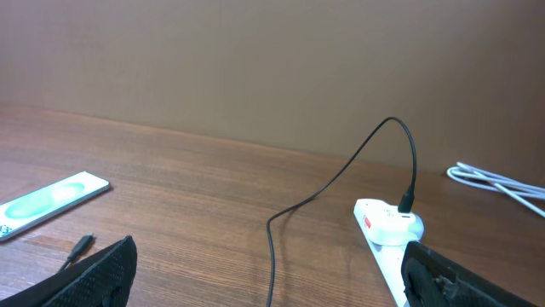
### how far ahead along the gripper direction is the phone at 25,211
Answer in millimeters. Number only.
213

### How far must the arm move sideways so the gripper is aligned with the phone at 25,211 (millimeters)? Number only. Positive means right.
-314

